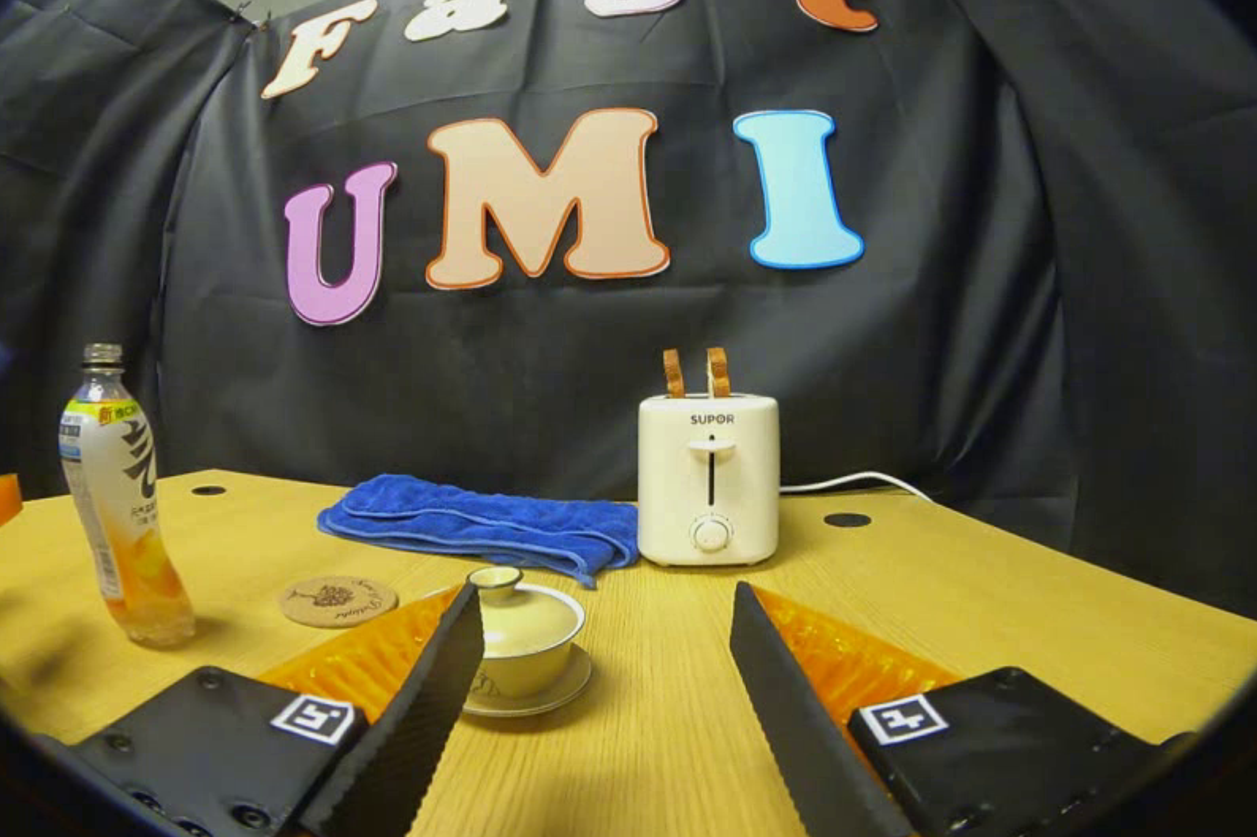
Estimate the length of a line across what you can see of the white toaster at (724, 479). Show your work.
True span ≈ 12.6 cm
Edge pixels: (638, 479), (778, 479)
Span in the image = 778 - 638 = 140 px
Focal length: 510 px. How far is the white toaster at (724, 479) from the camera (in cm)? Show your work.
Depth = focal length × true span / span in the image = 510 × 12.6 / 140 = 45.9 cm
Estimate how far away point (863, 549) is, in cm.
43.9
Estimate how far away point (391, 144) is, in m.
0.795
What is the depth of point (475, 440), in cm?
80.3
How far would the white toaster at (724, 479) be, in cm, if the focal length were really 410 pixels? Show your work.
Depth = focal length × true span / span in the image = 410 × 12.6 / 140 = 36.9 cm
